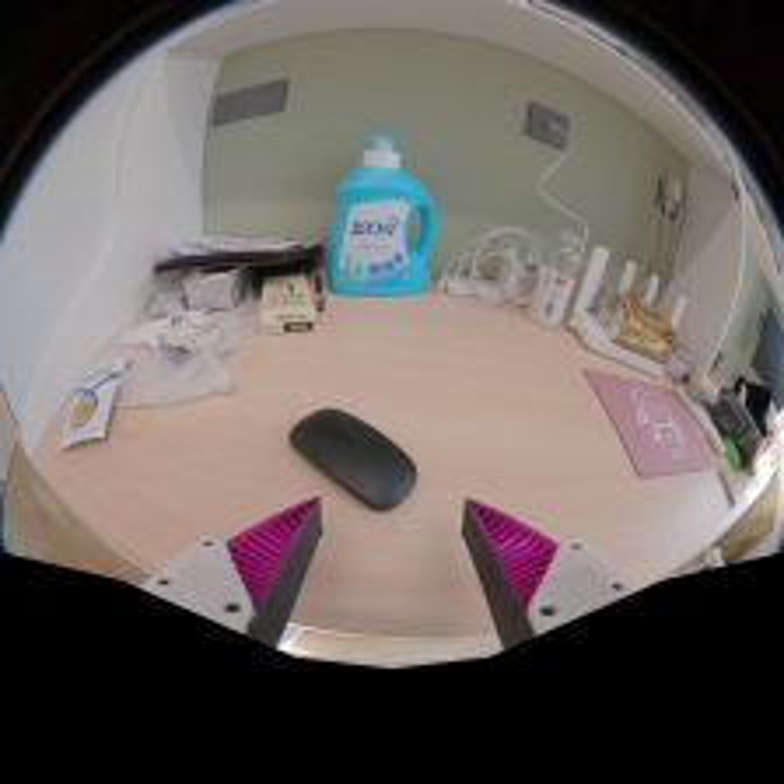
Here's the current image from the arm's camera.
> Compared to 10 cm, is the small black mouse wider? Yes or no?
no
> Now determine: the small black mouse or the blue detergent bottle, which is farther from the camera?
It's the blue detergent bottle.
